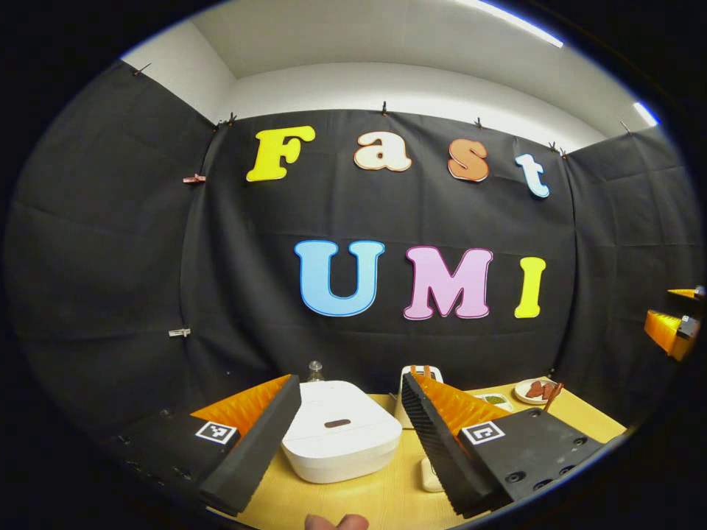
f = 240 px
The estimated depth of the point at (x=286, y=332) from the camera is 33 in.
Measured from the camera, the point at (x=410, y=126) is 35 in away.
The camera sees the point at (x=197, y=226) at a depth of 34 in.
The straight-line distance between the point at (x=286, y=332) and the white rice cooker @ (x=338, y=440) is 23 in.
